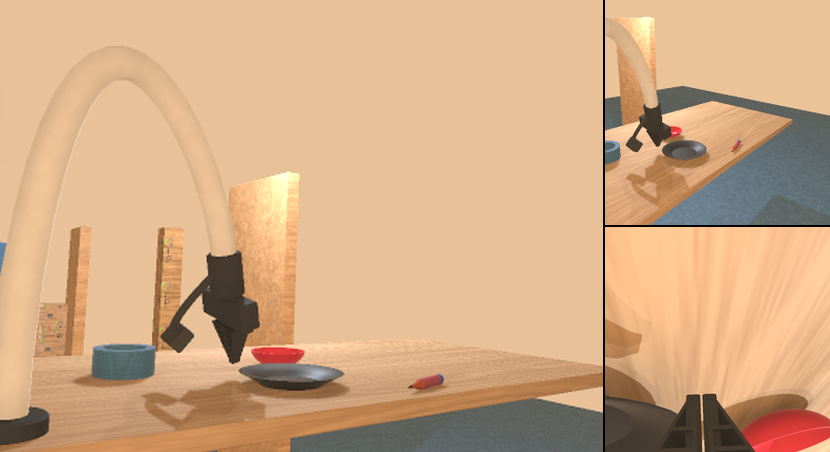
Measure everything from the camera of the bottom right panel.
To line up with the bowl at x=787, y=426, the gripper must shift right.
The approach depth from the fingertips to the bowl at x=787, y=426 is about 0.043 meters.
